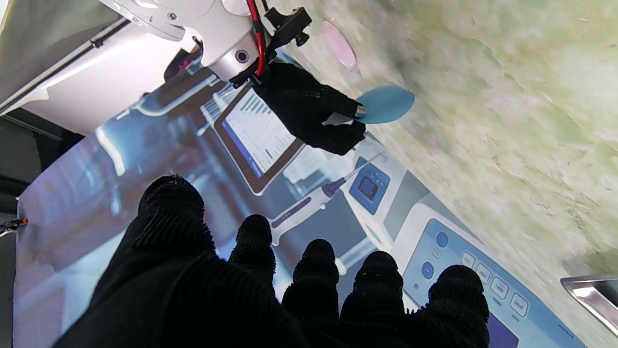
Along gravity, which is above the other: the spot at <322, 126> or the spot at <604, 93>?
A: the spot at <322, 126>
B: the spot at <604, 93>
A
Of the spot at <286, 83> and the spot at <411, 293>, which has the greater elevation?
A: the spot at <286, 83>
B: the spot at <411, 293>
B
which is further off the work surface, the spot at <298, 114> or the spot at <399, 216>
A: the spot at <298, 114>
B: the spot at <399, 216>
A
